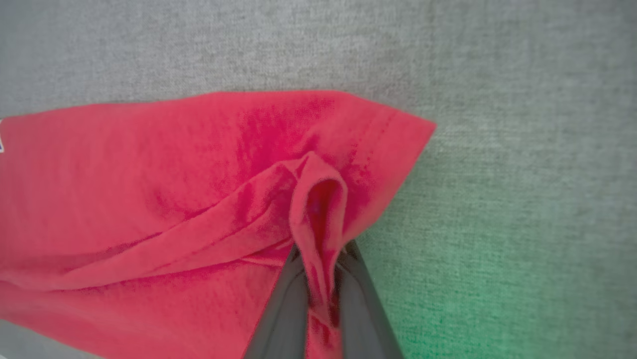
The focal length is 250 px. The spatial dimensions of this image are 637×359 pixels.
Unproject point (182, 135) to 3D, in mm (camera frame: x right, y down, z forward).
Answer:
(-57, -26, 103)

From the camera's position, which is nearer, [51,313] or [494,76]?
[494,76]

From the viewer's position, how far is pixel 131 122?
113 millimetres

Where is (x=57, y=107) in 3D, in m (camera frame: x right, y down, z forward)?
(-0.163, -0.056, 0.146)

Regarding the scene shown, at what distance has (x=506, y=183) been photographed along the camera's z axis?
0.08 m

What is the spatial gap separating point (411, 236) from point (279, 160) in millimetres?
56

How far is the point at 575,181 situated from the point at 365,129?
0.07 metres

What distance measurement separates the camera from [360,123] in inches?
3.34

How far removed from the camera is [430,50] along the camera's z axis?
0.08 meters

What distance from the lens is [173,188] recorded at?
107 mm

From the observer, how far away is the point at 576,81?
7.1 cm

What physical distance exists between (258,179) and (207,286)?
0.06m

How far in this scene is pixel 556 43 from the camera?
0.07m

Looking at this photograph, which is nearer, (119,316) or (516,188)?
(516,188)

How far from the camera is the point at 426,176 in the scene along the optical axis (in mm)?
85

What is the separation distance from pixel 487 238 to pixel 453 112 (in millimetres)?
43

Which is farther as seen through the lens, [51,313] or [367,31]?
[51,313]

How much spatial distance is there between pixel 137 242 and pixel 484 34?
166 mm

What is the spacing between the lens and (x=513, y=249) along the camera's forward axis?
3.10 inches

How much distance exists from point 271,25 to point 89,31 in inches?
4.87

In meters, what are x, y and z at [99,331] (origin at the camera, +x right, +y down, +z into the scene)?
(-0.124, 0.076, 0.134)
